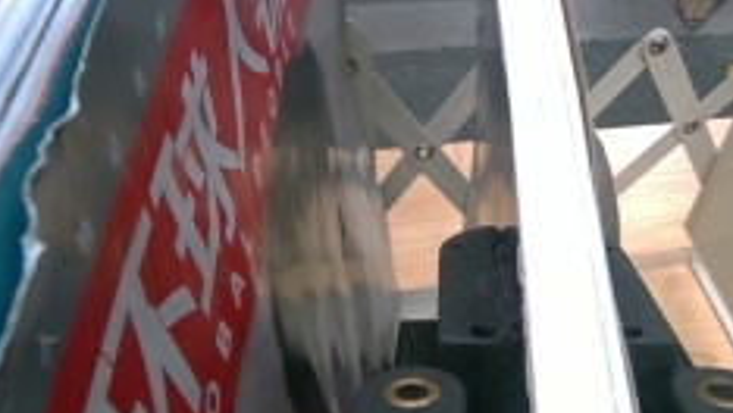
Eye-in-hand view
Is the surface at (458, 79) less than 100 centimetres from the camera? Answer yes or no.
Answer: no
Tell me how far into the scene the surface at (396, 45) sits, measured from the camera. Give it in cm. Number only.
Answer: 160.9
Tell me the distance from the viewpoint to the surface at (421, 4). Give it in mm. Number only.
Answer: 1727
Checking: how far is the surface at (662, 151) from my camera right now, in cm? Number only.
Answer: 33.3
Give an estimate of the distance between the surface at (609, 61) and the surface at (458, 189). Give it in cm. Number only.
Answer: 135.6
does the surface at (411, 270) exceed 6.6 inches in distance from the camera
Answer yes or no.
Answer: yes
